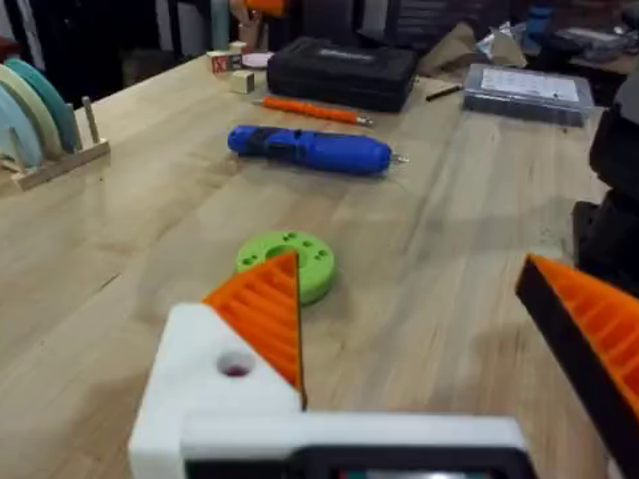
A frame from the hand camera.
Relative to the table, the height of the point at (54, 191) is 0.0 cm.
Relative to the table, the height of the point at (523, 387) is 0.0 cm.
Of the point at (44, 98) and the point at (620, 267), the point at (620, 267) is lower.
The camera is 28.5 cm above the table.
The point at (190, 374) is 20.1 cm above the table.
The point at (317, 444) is 21.2 cm above the table.
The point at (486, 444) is 21.3 cm above the table.
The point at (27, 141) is 5.4 cm above the table.
